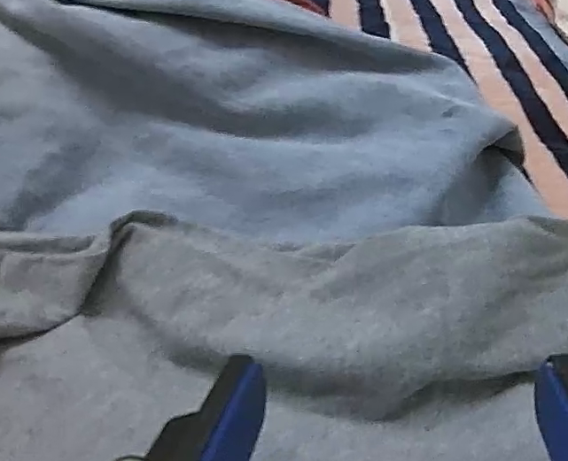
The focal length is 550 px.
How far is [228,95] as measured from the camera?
0.964 feet

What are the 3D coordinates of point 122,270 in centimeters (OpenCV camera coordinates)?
(-7.2, 1.7, 23.3)

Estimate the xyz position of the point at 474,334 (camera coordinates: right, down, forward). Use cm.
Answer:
(8.1, 4.6, 22.2)

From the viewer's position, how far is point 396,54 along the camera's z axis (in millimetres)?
309

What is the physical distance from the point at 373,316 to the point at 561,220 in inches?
4.27

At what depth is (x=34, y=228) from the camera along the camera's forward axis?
26.4 centimetres

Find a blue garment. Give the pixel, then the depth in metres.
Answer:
(140, 106), 0.296 metres

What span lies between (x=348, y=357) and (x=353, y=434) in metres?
0.039

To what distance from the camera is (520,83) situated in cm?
49.3

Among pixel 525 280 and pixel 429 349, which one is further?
pixel 525 280

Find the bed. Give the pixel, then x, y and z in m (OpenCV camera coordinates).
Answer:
[494, 44], at (0.237, -0.218, 0.569)

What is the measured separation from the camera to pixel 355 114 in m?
0.296

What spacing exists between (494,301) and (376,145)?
10.6 cm

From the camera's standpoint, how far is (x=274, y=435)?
181mm

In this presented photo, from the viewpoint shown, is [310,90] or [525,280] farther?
[310,90]

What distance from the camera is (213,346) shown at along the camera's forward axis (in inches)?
8.46

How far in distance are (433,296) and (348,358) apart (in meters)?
0.049

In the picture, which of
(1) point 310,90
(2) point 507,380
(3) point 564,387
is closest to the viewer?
(3) point 564,387

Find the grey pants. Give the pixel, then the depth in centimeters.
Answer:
[406, 336], 22.0 centimeters

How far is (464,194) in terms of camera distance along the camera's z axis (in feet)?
0.911
